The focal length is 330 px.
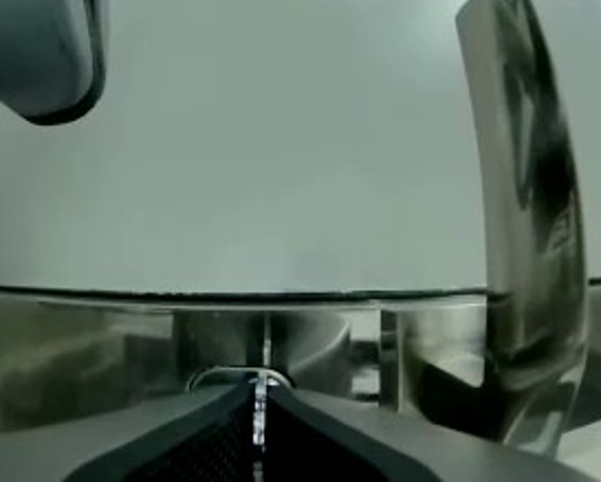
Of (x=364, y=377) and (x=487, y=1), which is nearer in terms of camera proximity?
(x=487, y=1)

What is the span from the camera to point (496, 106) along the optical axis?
0.076 metres

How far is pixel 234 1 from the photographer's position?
0.460 ft

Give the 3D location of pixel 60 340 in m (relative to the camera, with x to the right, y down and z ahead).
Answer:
(-0.097, 0.042, 0.114)

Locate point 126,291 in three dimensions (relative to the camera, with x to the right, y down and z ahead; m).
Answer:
(-0.071, 0.021, 0.124)

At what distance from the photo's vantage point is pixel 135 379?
112 millimetres

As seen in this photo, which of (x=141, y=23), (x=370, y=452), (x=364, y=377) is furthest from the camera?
(x=141, y=23)

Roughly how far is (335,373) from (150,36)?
0.565 ft

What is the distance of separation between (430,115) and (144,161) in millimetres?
129

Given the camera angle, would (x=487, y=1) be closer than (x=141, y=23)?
Yes

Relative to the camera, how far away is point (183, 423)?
73mm

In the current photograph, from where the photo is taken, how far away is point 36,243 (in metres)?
0.124

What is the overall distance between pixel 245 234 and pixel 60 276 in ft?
0.277

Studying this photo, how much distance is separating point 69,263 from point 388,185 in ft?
0.463

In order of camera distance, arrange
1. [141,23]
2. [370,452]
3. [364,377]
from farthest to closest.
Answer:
1. [141,23]
2. [364,377]
3. [370,452]

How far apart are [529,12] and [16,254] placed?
211mm

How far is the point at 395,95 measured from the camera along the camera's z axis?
14.0cm

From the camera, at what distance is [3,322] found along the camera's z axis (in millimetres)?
113

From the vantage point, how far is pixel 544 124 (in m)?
0.068

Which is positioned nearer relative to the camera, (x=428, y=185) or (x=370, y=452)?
(x=370, y=452)

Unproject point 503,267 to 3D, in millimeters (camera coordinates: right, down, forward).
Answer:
(49, 7, 75)

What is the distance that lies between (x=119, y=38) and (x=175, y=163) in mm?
78

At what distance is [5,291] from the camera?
118 millimetres
